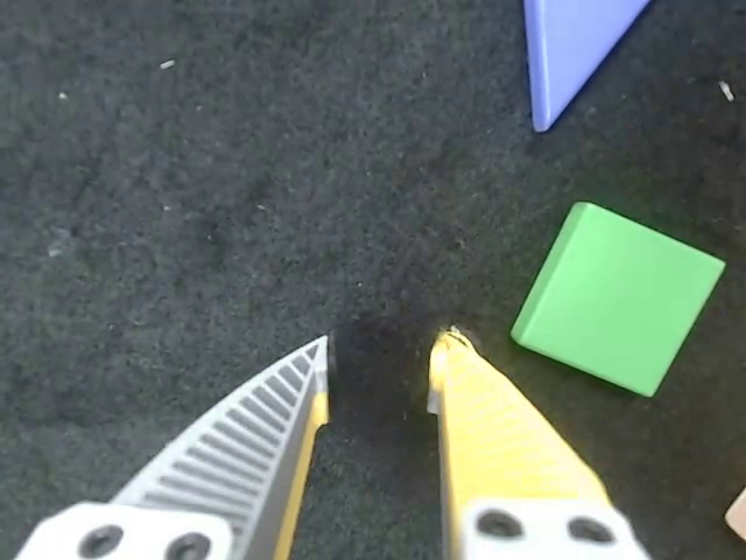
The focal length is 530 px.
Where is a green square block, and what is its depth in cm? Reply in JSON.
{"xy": [620, 292], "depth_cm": 13.1}
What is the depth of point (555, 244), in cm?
13.6
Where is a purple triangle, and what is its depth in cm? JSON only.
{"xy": [571, 34], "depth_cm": 12.4}
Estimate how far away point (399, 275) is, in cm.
14.1
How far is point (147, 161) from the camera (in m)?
0.138
